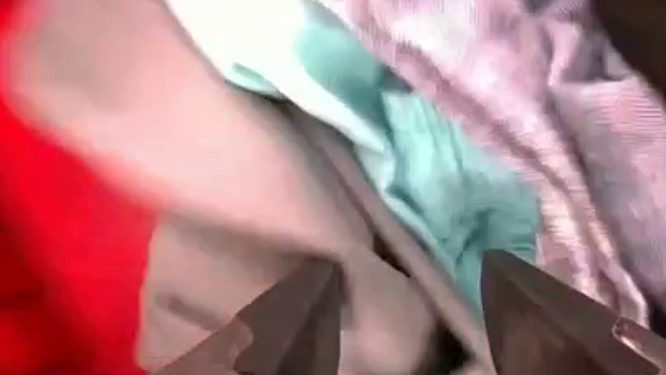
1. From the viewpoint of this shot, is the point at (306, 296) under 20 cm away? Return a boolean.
True
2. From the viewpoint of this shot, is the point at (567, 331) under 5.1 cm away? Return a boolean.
False
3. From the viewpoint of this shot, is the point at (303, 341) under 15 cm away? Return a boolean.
True
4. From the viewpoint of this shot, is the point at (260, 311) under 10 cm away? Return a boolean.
True
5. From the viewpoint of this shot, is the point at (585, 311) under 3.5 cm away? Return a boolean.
False
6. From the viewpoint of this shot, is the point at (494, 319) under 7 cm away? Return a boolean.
False
